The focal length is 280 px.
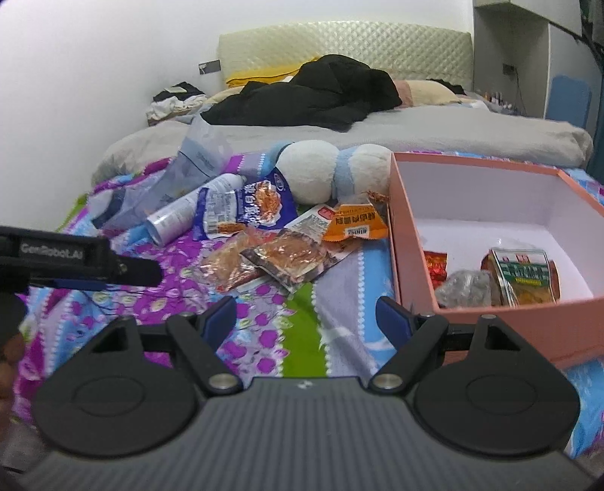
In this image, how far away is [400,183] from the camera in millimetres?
303

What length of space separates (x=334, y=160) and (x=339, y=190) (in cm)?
5.2

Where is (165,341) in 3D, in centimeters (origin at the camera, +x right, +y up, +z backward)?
(-4.6, -3.6, -8.0)

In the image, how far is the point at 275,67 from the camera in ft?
5.335

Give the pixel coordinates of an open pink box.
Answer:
(411, 242)

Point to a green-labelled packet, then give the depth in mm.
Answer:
(524, 275), 261 mm

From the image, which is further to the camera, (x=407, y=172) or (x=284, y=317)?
(x=407, y=172)

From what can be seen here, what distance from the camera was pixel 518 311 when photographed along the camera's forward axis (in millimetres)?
140

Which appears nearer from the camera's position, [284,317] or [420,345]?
[420,345]

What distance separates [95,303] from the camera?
0.307 m

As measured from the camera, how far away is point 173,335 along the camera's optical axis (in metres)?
0.075

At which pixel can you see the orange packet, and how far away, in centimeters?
[355,225], 39.6 centimeters

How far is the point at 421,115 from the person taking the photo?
79.1 centimetres

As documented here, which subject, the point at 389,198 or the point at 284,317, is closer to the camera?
the point at 284,317

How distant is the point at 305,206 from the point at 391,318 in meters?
0.397

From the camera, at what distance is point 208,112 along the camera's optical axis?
81.3cm

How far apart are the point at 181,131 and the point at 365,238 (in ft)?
2.200

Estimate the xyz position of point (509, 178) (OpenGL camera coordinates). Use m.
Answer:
(0.339, 0.092, -0.371)

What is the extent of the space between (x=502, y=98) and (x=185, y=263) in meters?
2.339

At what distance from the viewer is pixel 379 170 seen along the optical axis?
1.373 feet
